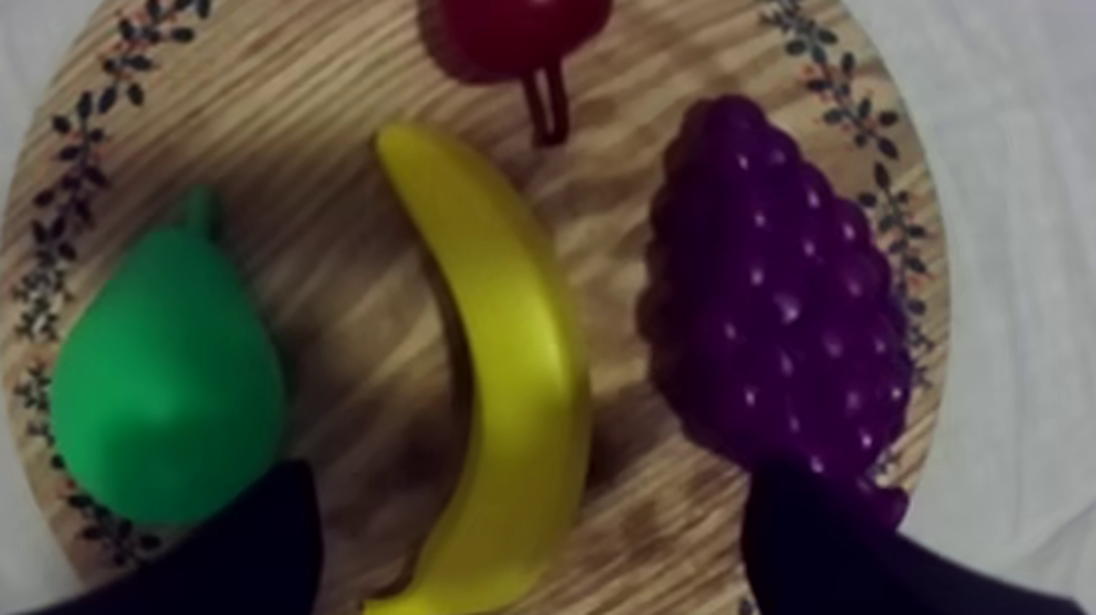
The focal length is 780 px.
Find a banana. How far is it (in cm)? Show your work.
Location: (501, 525)
Opposite edges: (474, 614), (487, 162)
Apparent size = √((487 - 474)² + (614 - 162)²) = 452 px
Physical size ≈ 13.6 cm
Depth = focal length · physical size / apparent size = 780 · 13.6 / 452 = 23.5 cm
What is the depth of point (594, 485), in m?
0.255
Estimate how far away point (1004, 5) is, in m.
0.266
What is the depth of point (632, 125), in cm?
24.4
